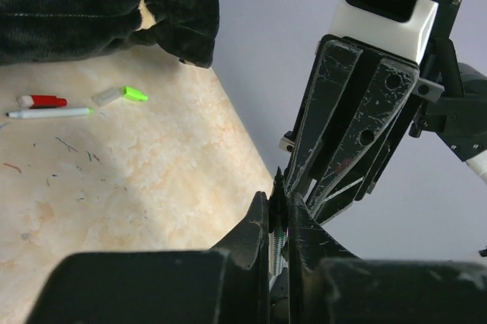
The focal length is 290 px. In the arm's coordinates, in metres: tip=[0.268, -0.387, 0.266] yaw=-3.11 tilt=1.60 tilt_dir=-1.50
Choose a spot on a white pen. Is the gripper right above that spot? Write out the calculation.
White pen: at (47, 113)
Spot straight below the gripper: (48, 296)
Offset right in the picture ~ -0.090 m
Offset up in the picture ~ 0.156 m
Picture right, in the arm's axes = (cos(yaw), sin(yaw)) = (cos(-3.11), sin(-3.11)) = (-1.000, -0.032)
Picture up, in the arm's axes = (-sin(yaw), cos(yaw)) = (0.032, -1.000)
Move = offset right * picture right + offset up * picture up = -0.090 * (-1.000, -0.032) + 0.156 * (0.032, -1.000) = (0.095, -0.153) m
New position = tip + move = (0.268, -0.387) + (0.095, -0.153) = (0.363, -0.540) m
Distance to move = sqrt(0.095**2 + (-0.153)**2) = 0.180 m
Lined up (within 0.02 m)? 0.180 >= 0.02, so no
